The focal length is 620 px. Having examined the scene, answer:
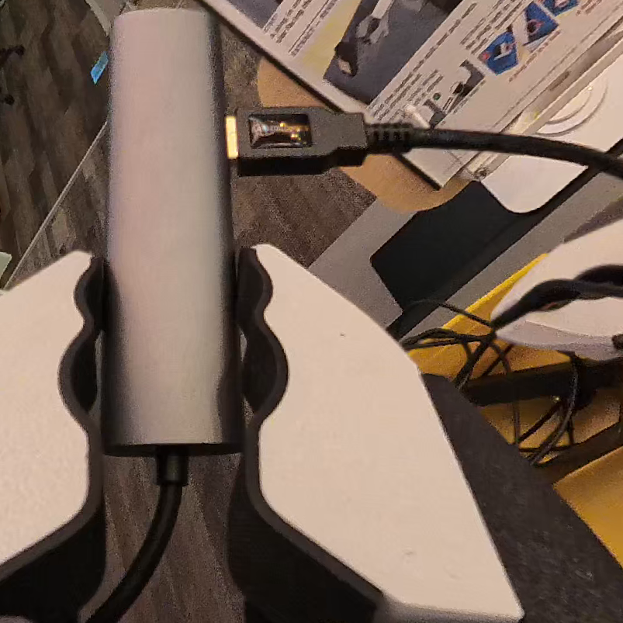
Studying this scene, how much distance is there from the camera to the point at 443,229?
2.625ft

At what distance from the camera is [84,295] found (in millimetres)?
104

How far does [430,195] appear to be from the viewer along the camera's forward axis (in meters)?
0.65

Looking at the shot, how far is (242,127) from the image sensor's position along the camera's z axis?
5.82 inches

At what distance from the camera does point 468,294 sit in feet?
2.50

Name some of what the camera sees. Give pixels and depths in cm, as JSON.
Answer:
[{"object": "black USB plug", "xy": [300, 144], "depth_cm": 15.2}, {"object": "grey metal USB hub", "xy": [165, 191], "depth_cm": 12.7}]

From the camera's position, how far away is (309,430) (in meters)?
0.09

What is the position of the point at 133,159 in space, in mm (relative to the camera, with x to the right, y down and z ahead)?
(-39, -33, 129)

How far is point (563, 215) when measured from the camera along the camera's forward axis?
716mm

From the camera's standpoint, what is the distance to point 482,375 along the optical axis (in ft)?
2.34
